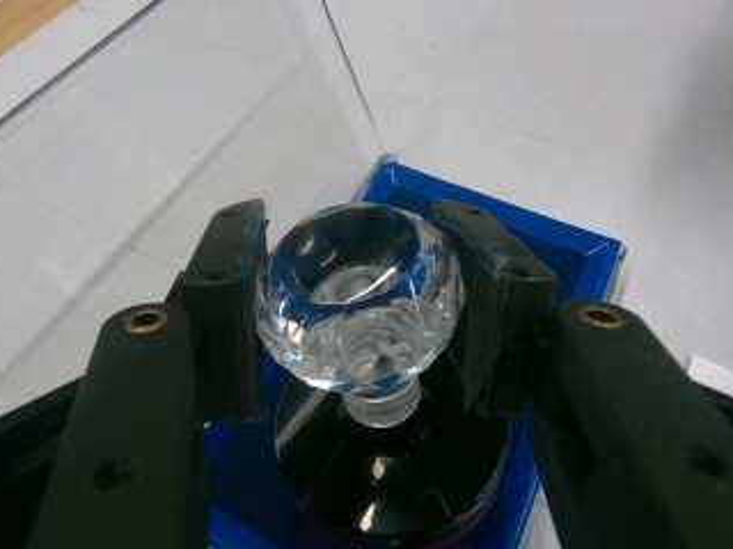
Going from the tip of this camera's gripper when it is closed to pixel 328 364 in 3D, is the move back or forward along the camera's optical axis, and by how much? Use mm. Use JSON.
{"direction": "back", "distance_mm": 27}

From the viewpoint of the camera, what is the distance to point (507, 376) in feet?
0.283

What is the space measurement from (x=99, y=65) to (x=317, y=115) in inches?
4.83

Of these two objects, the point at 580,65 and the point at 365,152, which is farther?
the point at 580,65

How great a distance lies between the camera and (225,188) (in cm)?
19.7

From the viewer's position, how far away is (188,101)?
0.742ft

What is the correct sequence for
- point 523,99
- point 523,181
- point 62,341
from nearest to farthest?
point 62,341
point 523,181
point 523,99

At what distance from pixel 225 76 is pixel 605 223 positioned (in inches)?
7.08

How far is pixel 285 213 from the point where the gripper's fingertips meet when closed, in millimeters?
89

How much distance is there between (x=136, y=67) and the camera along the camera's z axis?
242 mm

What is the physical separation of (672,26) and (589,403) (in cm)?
26.0

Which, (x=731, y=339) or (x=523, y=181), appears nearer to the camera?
(x=731, y=339)

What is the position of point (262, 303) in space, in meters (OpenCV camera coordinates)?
(-0.018, 0.005, 0.084)

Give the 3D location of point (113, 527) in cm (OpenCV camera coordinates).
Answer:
(-2.3, 2.3, 4.3)

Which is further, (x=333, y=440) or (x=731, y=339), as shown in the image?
(x=731, y=339)

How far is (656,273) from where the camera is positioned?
0.176 metres

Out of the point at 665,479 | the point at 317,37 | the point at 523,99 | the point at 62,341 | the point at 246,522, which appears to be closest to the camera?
the point at 665,479

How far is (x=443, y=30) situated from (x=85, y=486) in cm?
26.1

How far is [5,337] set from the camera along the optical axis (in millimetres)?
161

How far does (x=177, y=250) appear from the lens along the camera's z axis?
0.592 feet

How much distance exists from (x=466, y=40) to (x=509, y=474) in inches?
8.14

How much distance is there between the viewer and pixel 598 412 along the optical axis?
0.064 metres

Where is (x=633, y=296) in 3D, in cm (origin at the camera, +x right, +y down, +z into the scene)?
(8.7, 0.7, 17.1)

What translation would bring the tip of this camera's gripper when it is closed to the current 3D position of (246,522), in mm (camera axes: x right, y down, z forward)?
(-25, 65, 11)

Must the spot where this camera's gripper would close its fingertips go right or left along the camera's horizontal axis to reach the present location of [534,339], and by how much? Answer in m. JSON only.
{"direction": "right", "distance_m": 0.032}

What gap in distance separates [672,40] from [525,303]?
0.768ft

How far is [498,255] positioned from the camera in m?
0.086
